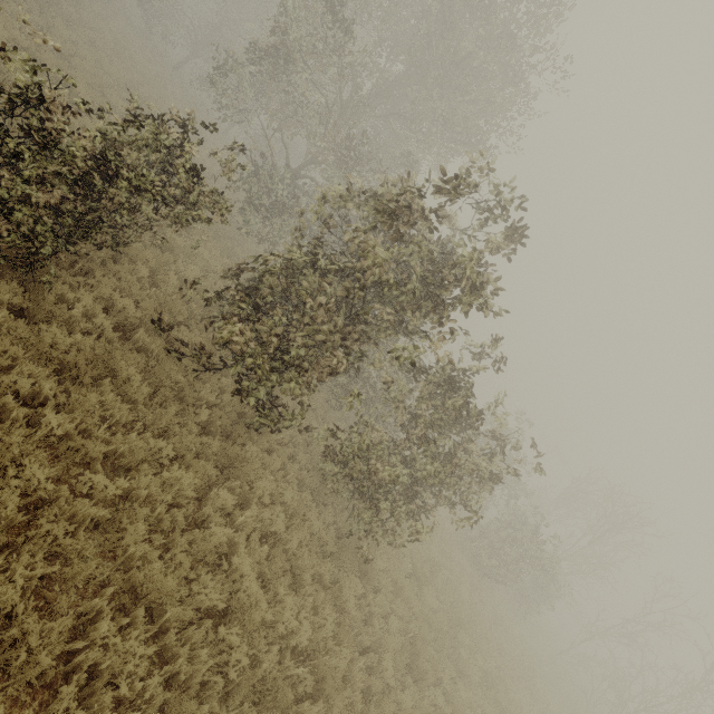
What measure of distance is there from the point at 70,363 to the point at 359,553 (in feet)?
22.1

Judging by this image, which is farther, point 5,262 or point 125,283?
point 125,283

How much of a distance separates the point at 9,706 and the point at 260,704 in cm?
325

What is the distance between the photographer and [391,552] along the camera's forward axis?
11.4m

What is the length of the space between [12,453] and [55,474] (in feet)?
1.93

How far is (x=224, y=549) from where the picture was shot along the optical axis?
5.93 meters

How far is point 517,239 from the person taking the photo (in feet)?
24.7

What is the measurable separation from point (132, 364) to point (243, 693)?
557cm

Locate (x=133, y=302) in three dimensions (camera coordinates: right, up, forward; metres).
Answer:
(-4.75, 1.15, 7.58)

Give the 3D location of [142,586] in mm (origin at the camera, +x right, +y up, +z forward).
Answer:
(-2893, -3088, 4809)

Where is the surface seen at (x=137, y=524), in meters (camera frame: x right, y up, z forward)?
(-3.10, -2.37, 5.05)

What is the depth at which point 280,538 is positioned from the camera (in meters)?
7.93

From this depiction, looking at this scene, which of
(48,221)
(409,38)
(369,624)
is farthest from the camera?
(409,38)

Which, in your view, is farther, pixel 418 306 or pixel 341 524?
pixel 341 524

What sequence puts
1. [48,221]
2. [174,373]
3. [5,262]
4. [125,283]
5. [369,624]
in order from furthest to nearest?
[369,624], [125,283], [174,373], [5,262], [48,221]

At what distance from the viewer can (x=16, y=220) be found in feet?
15.7

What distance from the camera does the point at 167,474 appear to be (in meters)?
5.68

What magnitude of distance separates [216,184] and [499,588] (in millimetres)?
28430

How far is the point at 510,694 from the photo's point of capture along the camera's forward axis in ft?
42.3

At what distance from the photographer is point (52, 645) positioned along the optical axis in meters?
3.50

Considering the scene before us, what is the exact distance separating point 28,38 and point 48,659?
15515 millimetres

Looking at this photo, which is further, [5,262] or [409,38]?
[409,38]

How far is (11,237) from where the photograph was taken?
4.84 metres
